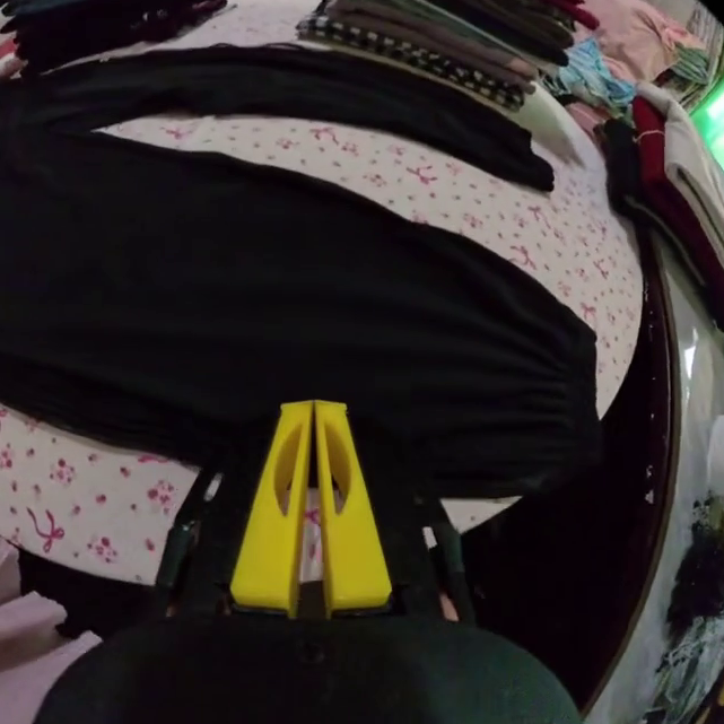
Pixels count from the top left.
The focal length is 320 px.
**Question:** Tell me if pixel column 376, row 149 is nearer to the camera than 100 mm. Answer yes or no.
**Answer:** no

**Question:** Would you say pixel column 172, row 224 or pixel column 105, row 304 is farther from the camera? Use a full sentence.
**Answer:** Between pixel column 172, row 224 and pixel column 105, row 304, the one lying at greater depth is pixel column 172, row 224.

**Question:** Is pixel column 436, row 312 less than 500 mm out from the lens? Answer yes or no.
**Answer:** yes

**Question:** Could you estimate how far pixel column 101, row 169 is from the camera? Use a full sentence.
**Answer:** The photo places pixel column 101, row 169 at a depth of 220 mm.

